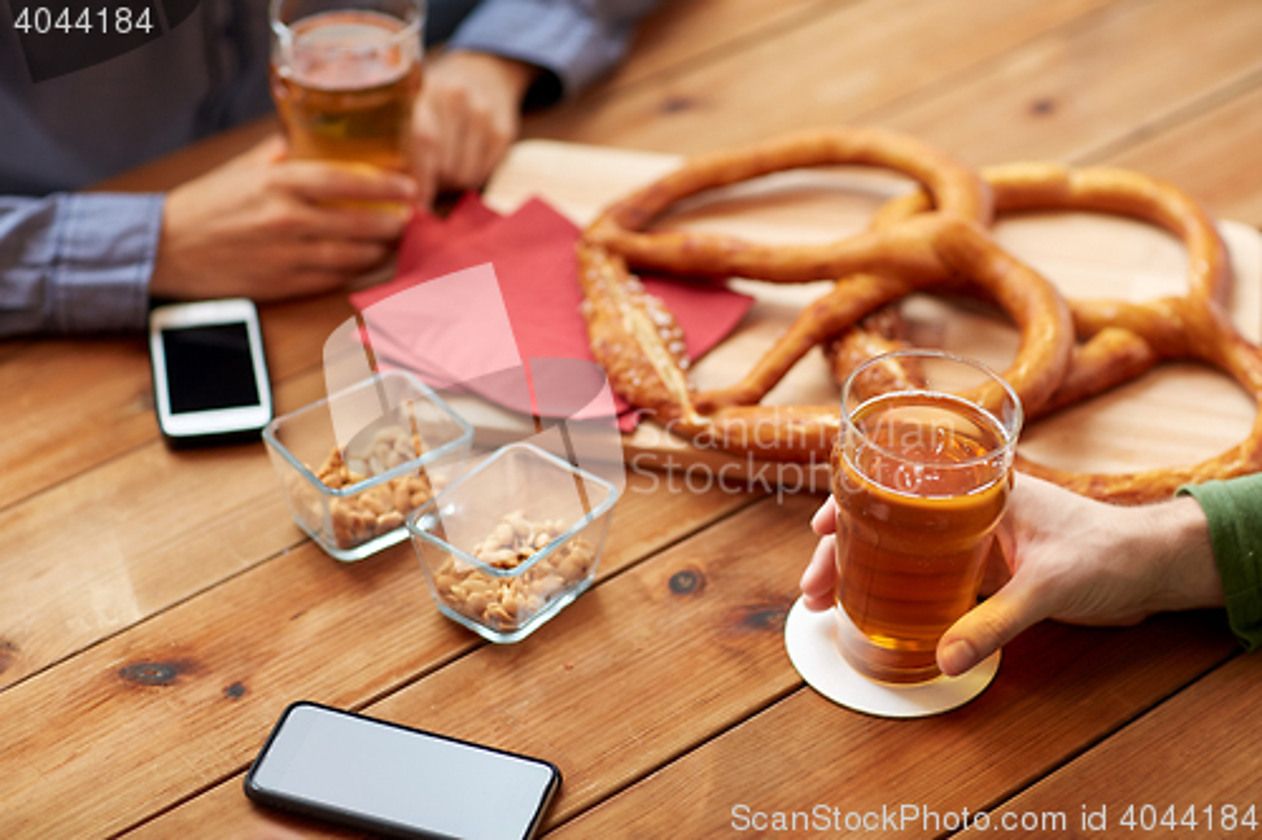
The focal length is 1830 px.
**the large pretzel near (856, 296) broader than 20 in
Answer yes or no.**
no

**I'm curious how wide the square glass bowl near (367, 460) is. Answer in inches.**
3.3 in

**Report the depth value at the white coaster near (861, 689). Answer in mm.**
881 mm

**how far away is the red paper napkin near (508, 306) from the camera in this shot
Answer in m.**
1.111 m

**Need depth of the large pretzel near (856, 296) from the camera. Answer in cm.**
105.4 cm

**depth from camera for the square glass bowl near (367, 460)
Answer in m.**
0.960 m

